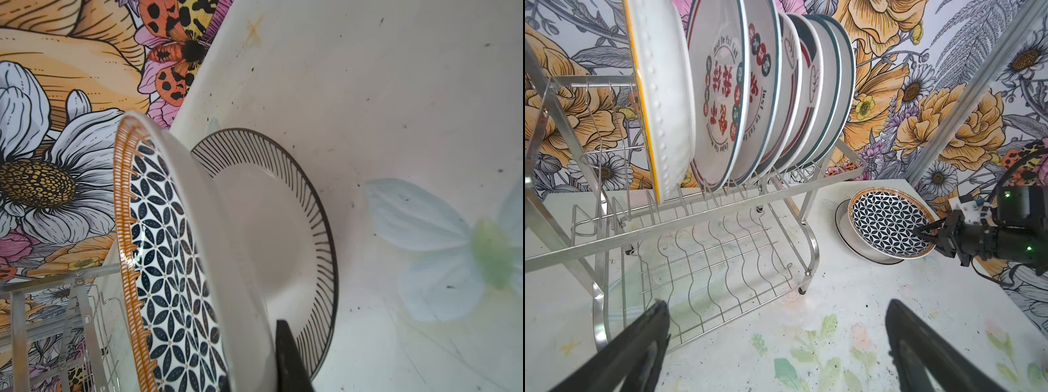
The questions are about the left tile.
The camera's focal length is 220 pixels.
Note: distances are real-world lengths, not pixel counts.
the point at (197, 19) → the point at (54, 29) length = 13.3 cm.
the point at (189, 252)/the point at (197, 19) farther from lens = The point at (197, 19).
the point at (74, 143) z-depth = 29.9 cm.
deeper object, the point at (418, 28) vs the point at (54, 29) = The point at (54, 29).
